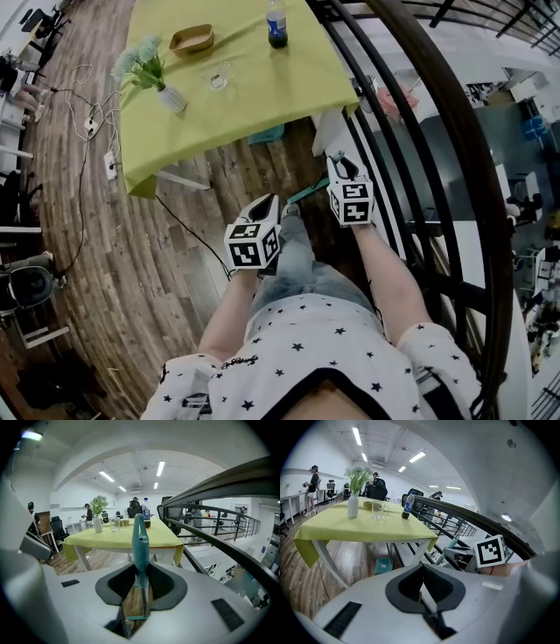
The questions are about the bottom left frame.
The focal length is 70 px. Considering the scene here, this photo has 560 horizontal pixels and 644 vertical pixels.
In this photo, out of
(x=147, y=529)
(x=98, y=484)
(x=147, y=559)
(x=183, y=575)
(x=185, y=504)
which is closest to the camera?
(x=183, y=575)

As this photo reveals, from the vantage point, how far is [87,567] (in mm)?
477

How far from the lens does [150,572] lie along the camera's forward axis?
0.095 meters

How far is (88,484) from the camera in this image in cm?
280.5

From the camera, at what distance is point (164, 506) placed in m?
0.939

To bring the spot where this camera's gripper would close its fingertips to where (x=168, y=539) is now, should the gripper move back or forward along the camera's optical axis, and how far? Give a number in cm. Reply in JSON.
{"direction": "forward", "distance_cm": 18.0}

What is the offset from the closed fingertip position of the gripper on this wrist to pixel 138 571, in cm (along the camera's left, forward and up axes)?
(-0.1, -1.2, -1.1)

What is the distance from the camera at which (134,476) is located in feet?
11.469

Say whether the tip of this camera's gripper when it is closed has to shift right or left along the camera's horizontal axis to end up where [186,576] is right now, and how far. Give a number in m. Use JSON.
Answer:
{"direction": "right", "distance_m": 0.056}

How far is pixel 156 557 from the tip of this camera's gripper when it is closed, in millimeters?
1166

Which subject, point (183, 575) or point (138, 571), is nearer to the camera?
point (183, 575)

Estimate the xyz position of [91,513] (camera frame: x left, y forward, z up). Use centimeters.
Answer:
(244.2, 267.7, 81.3)

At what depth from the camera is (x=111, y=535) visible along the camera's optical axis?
38.6 centimetres

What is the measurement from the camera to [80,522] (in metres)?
2.723

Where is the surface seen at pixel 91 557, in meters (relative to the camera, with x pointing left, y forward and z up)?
(1.169, 1.258, -0.624)

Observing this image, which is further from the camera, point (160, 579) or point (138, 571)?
point (138, 571)

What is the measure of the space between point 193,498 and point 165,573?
15.42 inches

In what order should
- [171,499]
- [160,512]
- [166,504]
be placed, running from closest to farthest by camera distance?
[171,499]
[166,504]
[160,512]

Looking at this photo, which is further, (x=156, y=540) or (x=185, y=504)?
(x=185, y=504)

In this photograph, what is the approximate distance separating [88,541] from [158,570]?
0.408 m

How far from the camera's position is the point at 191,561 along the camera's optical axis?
1.038ft

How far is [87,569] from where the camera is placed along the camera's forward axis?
0.473 m

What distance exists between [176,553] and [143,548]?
25.7 centimetres

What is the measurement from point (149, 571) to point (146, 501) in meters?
0.475

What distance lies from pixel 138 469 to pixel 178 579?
14.426 ft

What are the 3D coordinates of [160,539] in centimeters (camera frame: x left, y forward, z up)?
(-8.4, 29.7, -4.1)

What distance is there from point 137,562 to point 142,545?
0.101 ft
